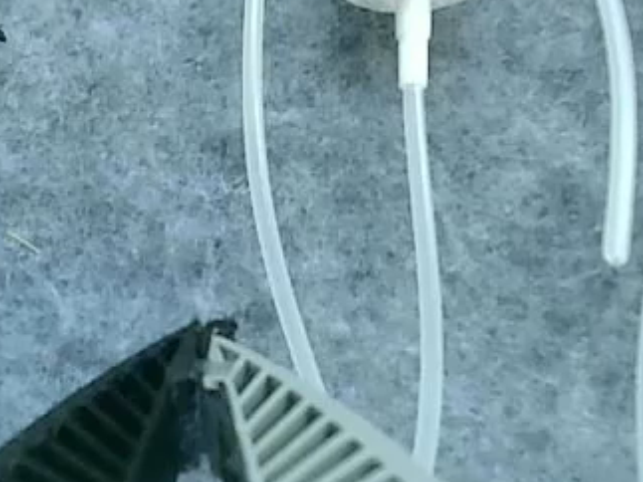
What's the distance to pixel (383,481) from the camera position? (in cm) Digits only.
9.8
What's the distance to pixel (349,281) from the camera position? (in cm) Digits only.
14.1
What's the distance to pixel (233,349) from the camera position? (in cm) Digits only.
12.6
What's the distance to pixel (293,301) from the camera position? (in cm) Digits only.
14.0
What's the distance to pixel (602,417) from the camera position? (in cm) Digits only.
13.9
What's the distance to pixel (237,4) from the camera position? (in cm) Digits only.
14.6
